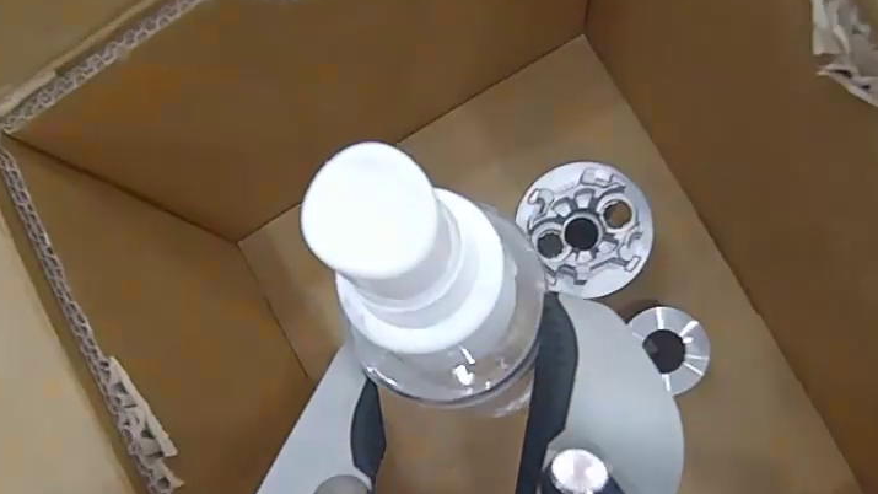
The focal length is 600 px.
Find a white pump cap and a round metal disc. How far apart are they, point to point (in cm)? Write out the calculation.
White pump cap: at (421, 263), depth ≈ 7.8 cm
Round metal disc: at (672, 331), depth ≈ 25.6 cm
Gap across the image ≈ 9.2 cm
Depth gap = 25.6 − 7.8 = 17.8 cm
Straight-line distance = √(gap across the image² + depth gap²) = √(9.2² + 17.8²) = 20.0 cm
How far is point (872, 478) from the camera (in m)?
0.271
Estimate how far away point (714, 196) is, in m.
0.276
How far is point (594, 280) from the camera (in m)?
0.254
